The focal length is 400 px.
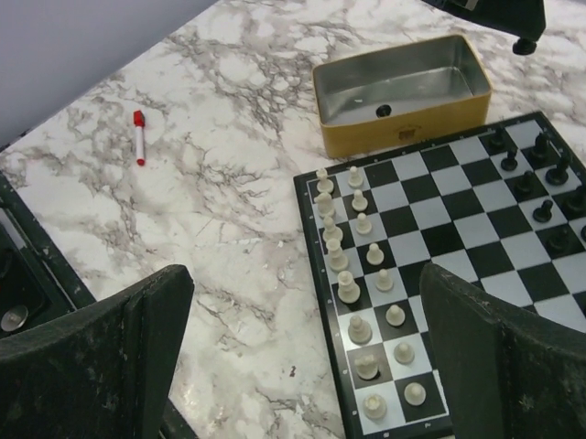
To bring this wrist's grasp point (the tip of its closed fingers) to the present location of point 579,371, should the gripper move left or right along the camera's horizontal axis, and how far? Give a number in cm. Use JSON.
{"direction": "right", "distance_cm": 3.8}

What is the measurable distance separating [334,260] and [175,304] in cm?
24.6

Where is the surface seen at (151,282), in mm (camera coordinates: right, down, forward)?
(-43, 19, 123)

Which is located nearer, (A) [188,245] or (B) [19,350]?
(B) [19,350]

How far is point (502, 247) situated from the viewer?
345 mm

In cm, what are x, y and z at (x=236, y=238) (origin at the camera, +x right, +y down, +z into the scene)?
(-6.1, 2.1, 44.3)

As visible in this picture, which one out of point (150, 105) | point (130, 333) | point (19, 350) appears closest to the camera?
point (19, 350)

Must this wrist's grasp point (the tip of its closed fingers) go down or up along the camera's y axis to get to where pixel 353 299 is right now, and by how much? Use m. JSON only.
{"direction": "down", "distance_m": 0.051}

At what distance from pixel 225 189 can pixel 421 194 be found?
23.0 cm

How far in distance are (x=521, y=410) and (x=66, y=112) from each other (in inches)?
29.36

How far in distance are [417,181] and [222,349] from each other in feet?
0.836

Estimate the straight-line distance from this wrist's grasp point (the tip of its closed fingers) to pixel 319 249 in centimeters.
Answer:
24.3

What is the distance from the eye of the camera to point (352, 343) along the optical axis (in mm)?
332

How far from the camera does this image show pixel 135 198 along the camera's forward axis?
515mm

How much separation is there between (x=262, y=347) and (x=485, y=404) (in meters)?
0.298

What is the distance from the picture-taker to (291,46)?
620mm

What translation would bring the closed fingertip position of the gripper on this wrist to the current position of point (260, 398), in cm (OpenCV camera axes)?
(-3.2, 13.5, 19.5)

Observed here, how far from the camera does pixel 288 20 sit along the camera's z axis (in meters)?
0.661

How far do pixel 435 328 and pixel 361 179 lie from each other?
0.301 meters

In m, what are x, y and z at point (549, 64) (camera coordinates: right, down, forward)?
(0.321, -0.194, 0.473)

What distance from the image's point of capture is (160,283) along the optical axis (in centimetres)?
12.4

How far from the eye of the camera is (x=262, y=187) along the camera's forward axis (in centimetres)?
47.4

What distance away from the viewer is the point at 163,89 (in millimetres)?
633

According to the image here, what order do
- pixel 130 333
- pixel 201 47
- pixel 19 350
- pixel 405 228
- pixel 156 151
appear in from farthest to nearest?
pixel 201 47
pixel 156 151
pixel 405 228
pixel 130 333
pixel 19 350

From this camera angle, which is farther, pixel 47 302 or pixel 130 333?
pixel 47 302

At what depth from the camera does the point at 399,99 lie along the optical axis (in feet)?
1.631

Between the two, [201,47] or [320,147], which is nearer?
[320,147]
